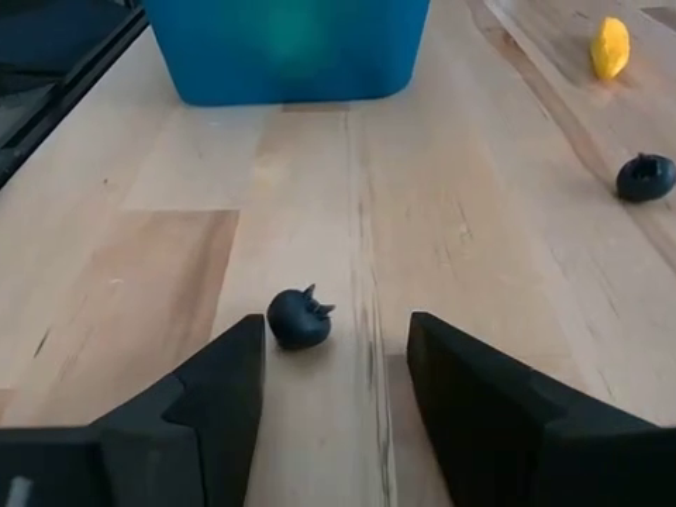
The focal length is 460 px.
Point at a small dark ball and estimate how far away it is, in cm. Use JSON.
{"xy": [647, 178], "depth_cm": 14.3}
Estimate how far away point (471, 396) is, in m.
0.074
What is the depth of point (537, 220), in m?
0.144
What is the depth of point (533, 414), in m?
0.060
